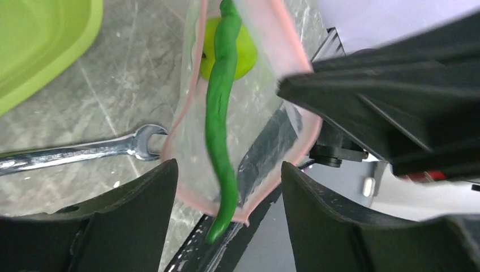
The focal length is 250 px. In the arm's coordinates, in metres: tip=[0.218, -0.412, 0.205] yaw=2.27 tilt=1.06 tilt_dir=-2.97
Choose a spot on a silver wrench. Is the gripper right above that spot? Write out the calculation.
Silver wrench: at (129, 144)
Going straight down, the gripper lands at: (127, 146)
Error right in the picture ~ 0.001 m
Error up in the picture ~ 0.002 m
Picture right, in the arm's axes = (cos(yaw), sin(yaw)) = (cos(2.27), sin(2.27)) = (-0.644, 0.765)
Picture up, in the arm's axes = (-sin(yaw), cos(yaw)) = (-0.765, -0.644)
Move = error right * picture right + error up * picture up = 0.001 * (-0.644, 0.765) + 0.002 * (-0.765, -0.644) = (-0.002, -0.001) m
Target = tip + move = (0.218, -0.412) + (-0.002, -0.001) = (0.216, -0.413) m
Length of the move = sqrt((-0.002)**2 + (-0.001)**2) = 0.002 m
Lined up (within 0.02 m)? 0.002 < 0.02, so yes
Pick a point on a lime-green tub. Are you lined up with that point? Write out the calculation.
Lime-green tub: at (48, 28)
Going straight down, the gripper lands at: (127, 146)
Error right in the picture ~ -0.075 m
Error up in the picture ~ 0.115 m
Picture right, in the arm's axes = (cos(yaw), sin(yaw)) = (cos(2.27), sin(2.27)) = (-0.644, 0.765)
Picture up, in the arm's axes = (-sin(yaw), cos(yaw)) = (-0.765, -0.644)
Move = error right * picture right + error up * picture up = -0.075 * (-0.644, 0.765) + 0.115 * (-0.765, -0.644) = (-0.040, -0.131) m
Target = tip + move = (0.218, -0.412) + (-0.040, -0.131) = (0.178, -0.543) m
Length of the move = sqrt((-0.040)**2 + (-0.131)**2) = 0.137 m
Lined up (within 0.02 m)? 0.137 >= 0.02, so no
